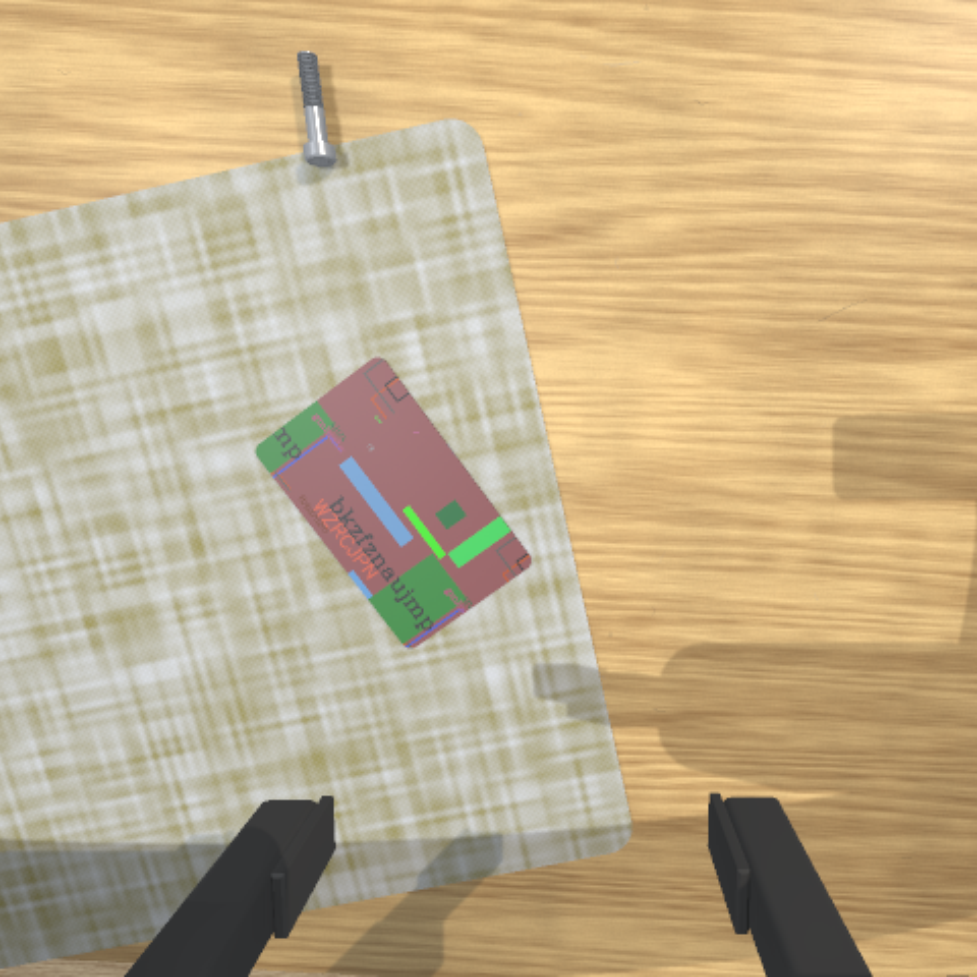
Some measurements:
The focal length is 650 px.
The gripper's remaining advance to be level with the bolt seen at (314, 112) is 0.09m.
The remaining forward travel before the fingers are even with the card seen at (393, 503) is 0.09m.
The side of the gripper that the card seen at (393, 503) is on is the left.
The Euclidean distance from the gripper fingertips to the surface at (505, 161) is 0.19m.
In the wrist camera frame, the gripper points at the card seen at (393, 503) by going up.
